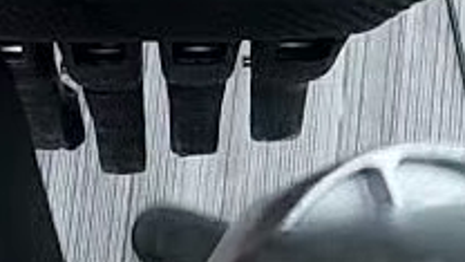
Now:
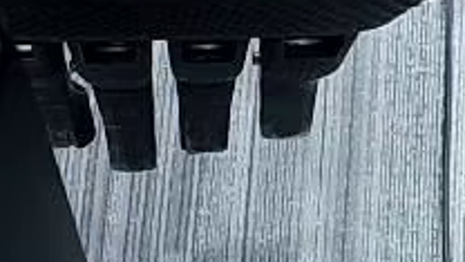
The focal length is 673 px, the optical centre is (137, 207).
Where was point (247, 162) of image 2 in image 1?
hidden
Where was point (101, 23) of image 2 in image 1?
on the gripper
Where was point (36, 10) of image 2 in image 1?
on the gripper
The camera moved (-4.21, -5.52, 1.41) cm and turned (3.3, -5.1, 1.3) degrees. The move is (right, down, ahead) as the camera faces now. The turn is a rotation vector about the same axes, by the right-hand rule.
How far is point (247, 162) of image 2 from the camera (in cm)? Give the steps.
Same point in image 1: hidden, so can't triangulate
Estimated depth ≈ 59.7 cm
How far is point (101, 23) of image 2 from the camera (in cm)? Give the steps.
Same point in image 1: it moves with the camera, so can't triangulate
Estimated depth ≈ 7.0 cm
